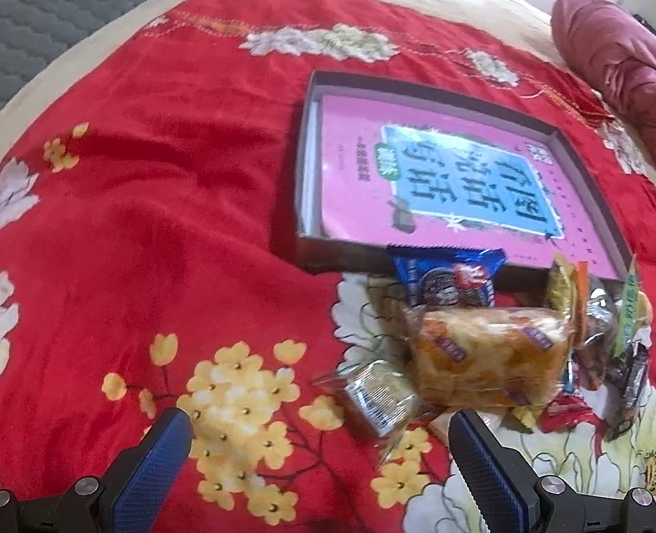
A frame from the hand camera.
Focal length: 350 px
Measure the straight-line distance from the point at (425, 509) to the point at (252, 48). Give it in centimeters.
49.6 centimeters

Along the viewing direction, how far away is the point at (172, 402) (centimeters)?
15.8 centimeters

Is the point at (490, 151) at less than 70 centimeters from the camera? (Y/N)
Y

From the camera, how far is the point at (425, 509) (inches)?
5.6 inches

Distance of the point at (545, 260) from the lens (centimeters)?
25.0 centimeters

